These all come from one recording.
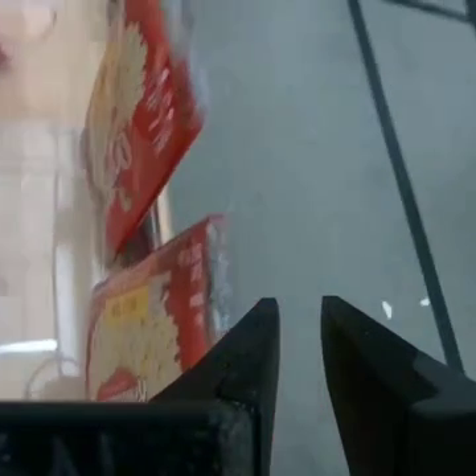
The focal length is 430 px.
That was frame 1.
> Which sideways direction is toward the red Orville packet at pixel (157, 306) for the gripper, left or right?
left
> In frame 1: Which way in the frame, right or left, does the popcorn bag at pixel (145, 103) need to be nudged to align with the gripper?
right
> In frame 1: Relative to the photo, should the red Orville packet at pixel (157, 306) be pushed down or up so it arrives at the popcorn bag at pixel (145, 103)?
up
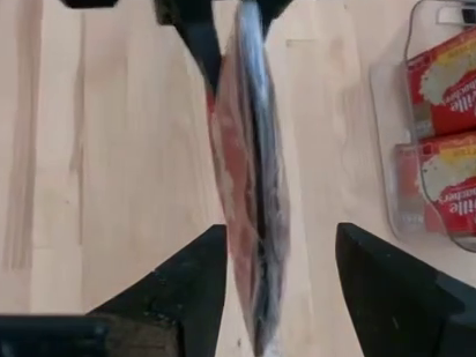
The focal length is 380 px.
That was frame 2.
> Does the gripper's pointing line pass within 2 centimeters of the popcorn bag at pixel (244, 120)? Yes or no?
no
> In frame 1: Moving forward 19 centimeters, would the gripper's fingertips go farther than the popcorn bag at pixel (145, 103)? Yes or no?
yes
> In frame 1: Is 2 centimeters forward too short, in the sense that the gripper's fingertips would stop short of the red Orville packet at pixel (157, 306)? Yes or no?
yes
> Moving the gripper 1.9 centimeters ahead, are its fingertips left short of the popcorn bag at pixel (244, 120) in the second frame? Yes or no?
no
